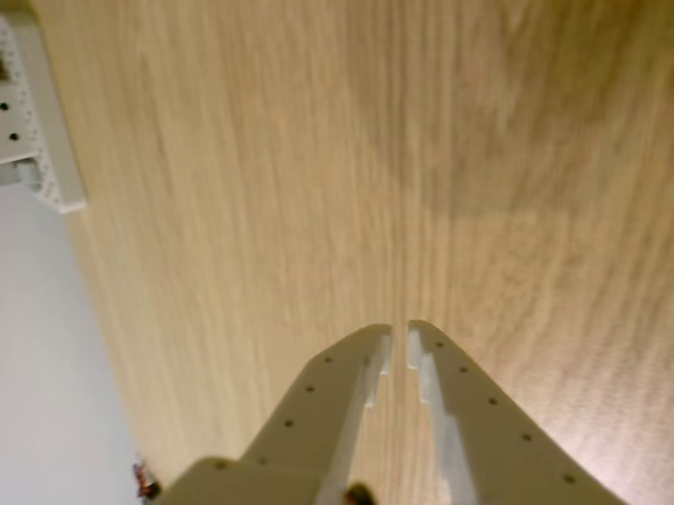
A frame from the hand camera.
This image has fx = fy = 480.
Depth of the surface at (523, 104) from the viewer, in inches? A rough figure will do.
Roughly 5 inches.
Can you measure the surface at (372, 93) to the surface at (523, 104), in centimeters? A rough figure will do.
Roughly 5 centimeters.
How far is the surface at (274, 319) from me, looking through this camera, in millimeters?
Roughly 236 millimeters.
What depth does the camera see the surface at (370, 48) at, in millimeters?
Roughly 145 millimeters.
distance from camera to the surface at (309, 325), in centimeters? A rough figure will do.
Roughly 22 centimeters.
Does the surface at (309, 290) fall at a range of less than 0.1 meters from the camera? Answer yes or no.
No.
